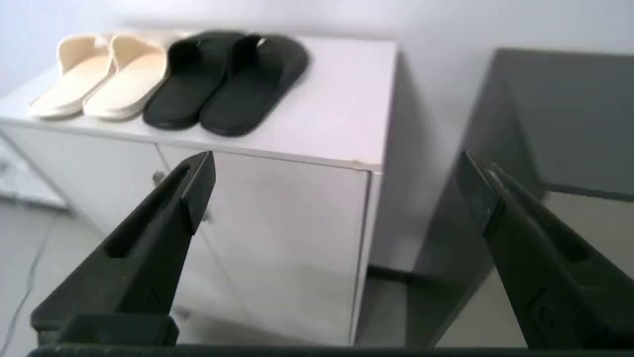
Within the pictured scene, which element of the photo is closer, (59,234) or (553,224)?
(553,224)

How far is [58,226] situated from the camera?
1181 mm

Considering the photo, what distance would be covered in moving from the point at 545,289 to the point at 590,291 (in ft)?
0.036

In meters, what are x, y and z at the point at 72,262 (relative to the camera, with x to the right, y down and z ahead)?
(-0.849, 0.299, 1.115)

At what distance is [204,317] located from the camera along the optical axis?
40.68 inches

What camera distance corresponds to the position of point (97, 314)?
0.058m

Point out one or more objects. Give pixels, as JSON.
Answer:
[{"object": "black slippers", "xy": [223, 73]}]

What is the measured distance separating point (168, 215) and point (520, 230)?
0.096m

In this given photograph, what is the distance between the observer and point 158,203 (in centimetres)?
9.3

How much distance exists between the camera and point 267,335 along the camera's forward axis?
1002 mm

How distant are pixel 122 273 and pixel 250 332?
41.88 inches

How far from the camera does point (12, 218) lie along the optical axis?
3.942 feet

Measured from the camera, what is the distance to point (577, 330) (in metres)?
0.065

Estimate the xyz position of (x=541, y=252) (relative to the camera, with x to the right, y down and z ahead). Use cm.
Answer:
(5.5, 1.8, 7.8)

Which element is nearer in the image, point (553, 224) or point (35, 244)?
point (553, 224)

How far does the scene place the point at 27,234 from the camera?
117.0cm

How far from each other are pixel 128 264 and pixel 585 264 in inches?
4.07
